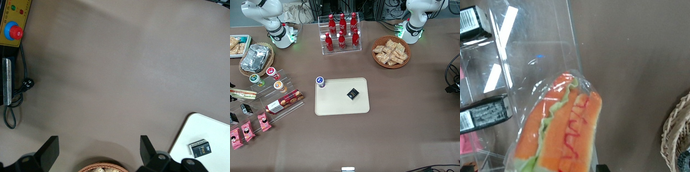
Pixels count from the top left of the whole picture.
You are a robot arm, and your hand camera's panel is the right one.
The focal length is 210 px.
Input: How far should you strafe to line up with the sandwich at (559, 143)? (Unit: m) Positive means right.
Output: 0.015
